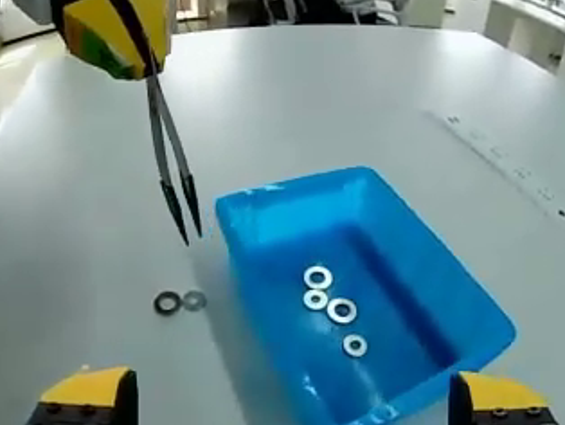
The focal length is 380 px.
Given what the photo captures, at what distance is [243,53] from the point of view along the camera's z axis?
24.75 inches

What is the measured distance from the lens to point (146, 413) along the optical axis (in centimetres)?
18.4

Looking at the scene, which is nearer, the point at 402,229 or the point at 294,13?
the point at 402,229

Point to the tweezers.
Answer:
[164,161]

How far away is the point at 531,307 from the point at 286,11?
2.35 metres

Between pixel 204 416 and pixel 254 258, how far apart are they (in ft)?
0.40

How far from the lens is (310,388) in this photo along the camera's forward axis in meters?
0.16

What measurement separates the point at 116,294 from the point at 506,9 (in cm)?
337.1

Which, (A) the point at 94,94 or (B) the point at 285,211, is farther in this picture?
(A) the point at 94,94

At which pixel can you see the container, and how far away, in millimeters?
(438,299), 226 millimeters

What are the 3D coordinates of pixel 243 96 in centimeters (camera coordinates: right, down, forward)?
(-5.2, -15.3, 48.5)

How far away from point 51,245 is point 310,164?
0.824 feet

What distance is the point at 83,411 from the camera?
0.361 feet

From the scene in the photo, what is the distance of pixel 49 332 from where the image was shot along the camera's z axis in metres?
0.21

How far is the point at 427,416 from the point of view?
0.19m

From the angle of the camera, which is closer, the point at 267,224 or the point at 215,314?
the point at 215,314

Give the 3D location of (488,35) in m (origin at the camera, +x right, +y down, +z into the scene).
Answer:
(1.681, -1.457, 2.546)

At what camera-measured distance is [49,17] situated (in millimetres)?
137

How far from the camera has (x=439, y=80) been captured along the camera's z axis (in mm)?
591
